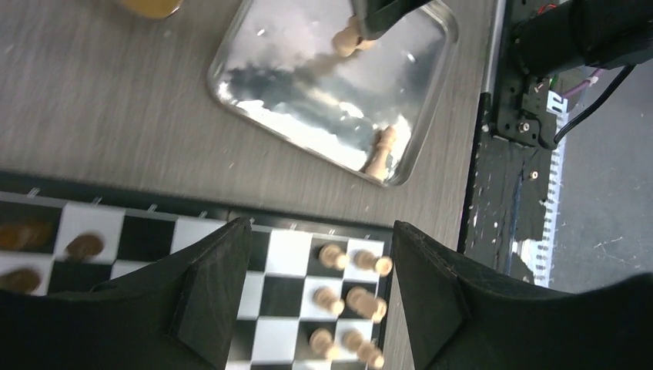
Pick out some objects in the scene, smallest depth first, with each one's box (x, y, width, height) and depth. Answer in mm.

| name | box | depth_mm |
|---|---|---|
| dark brown chess piece | [0, 267, 41, 27] | 188 |
| dark brown chess piece | [65, 234, 39, 27] | 200 |
| black and white chessboard | [0, 174, 392, 196] | 244 |
| light wooden chess piece | [309, 328, 31, 32] | 246 |
| light wooden chess piece | [346, 287, 41, 36] | 248 |
| light wooden chess piece | [313, 288, 32, 27] | 249 |
| light wooden chess piece | [319, 244, 31, 27] | 250 |
| light wooden chess piece | [343, 330, 41, 39] | 254 |
| light wooden chess piece | [354, 251, 39, 26] | 261 |
| silver metal tray | [208, 0, 250, 186] | 264 |
| light wooden chess piece | [365, 126, 32, 55] | 278 |

